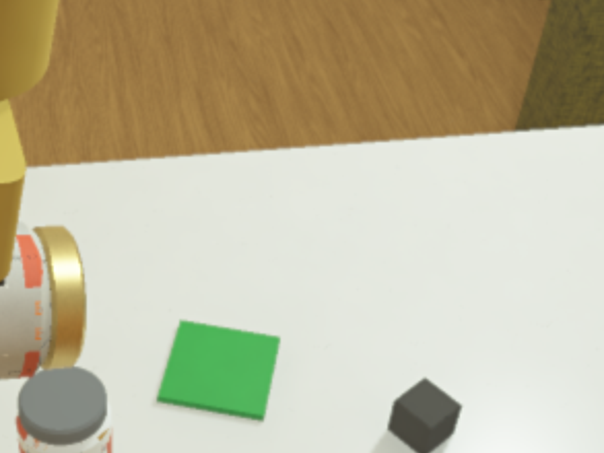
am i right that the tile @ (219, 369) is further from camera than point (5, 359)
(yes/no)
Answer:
yes
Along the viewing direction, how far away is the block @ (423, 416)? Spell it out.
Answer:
eighty-three centimetres
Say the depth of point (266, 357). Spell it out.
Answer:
ninety centimetres
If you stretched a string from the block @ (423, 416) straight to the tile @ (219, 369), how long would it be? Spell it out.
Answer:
seventeen centimetres
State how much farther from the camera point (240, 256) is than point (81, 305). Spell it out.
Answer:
fifty-four centimetres
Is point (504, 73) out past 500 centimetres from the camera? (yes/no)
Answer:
no
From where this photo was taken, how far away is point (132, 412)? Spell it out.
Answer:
eighty-five centimetres
